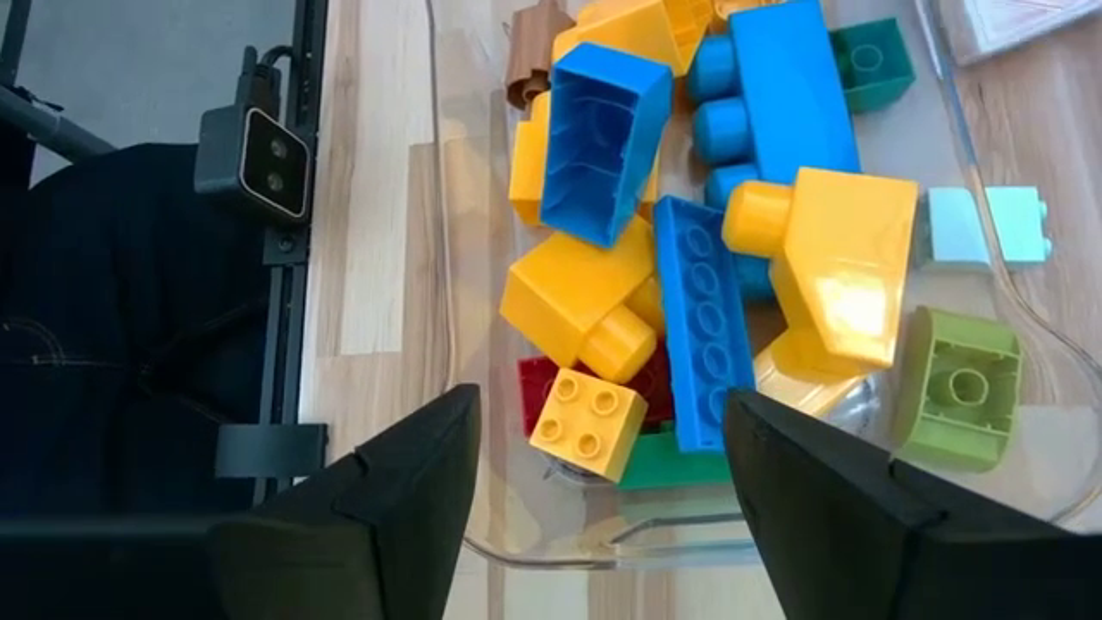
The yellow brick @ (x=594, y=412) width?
1.4 inches
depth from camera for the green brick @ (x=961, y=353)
8.4 inches
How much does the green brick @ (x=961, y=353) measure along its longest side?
2.3 inches
